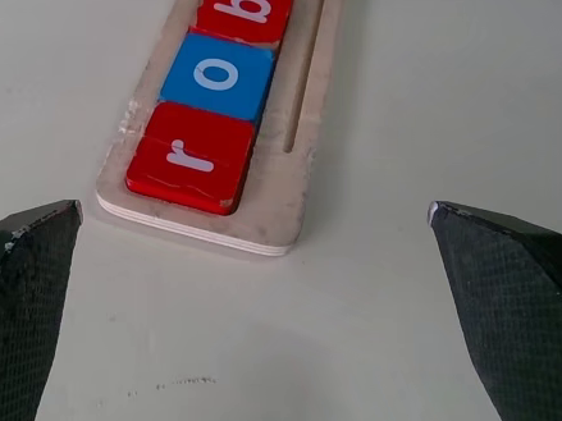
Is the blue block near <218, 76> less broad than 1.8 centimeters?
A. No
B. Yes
A
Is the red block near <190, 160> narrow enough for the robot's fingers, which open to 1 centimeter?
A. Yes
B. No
B
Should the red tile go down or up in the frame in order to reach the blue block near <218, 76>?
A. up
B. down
B
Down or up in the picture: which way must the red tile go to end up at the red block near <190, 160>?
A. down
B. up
A
